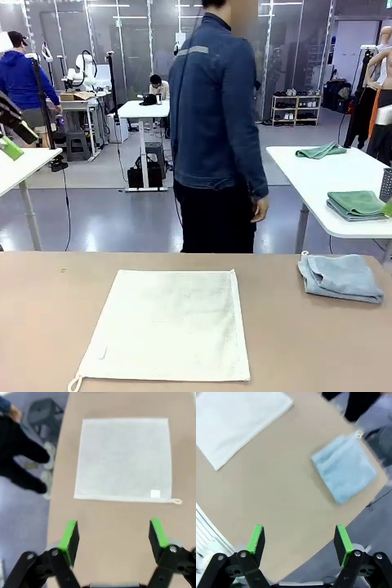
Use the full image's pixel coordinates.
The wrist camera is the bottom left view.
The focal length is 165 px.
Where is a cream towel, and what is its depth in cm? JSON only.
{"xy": [124, 459], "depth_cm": 60.9}
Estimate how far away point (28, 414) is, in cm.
136.0
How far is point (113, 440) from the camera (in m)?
0.632
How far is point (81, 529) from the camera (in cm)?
57.6
